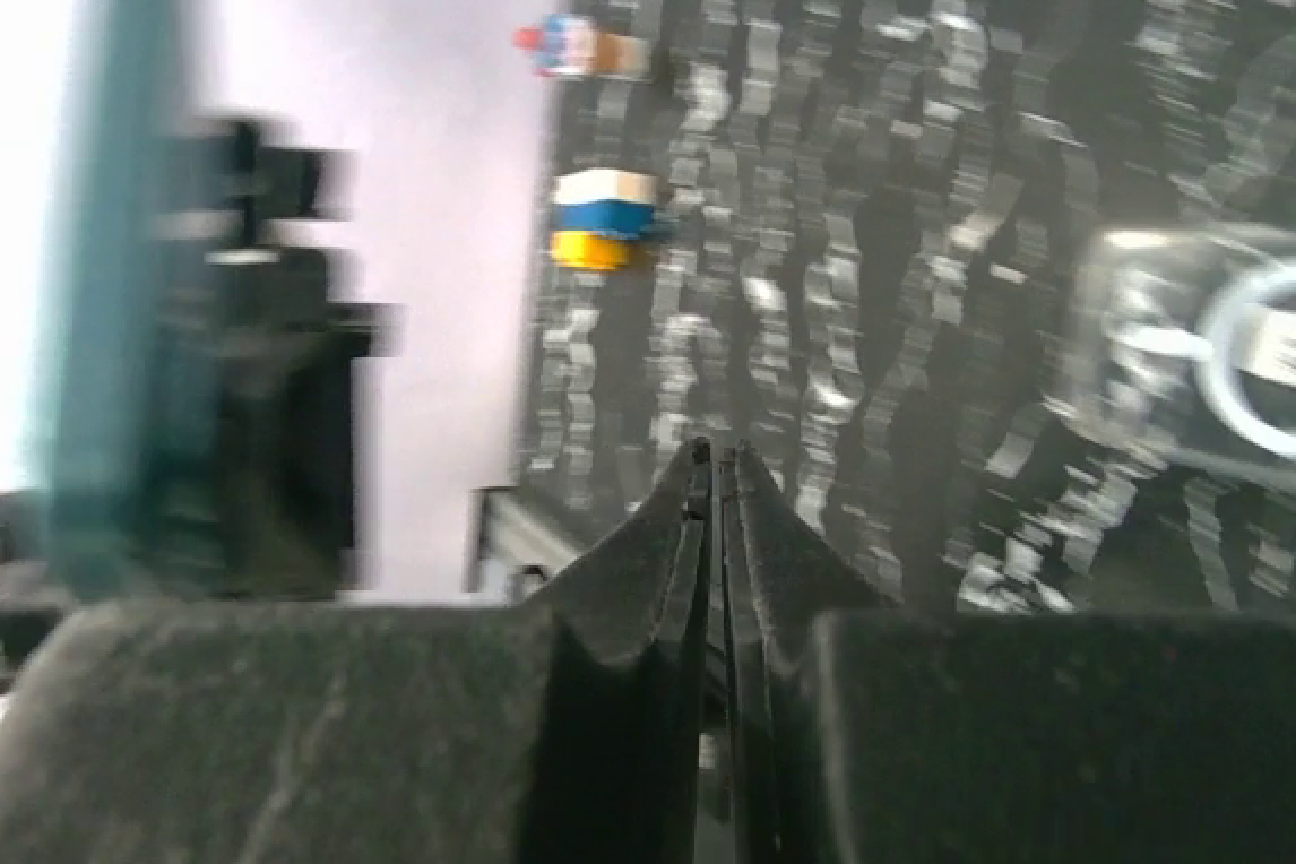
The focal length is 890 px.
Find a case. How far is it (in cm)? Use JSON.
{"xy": [1269, 363], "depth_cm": 26.8}
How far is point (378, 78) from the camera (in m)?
0.70
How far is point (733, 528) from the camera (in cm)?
10.5
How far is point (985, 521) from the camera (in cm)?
35.2
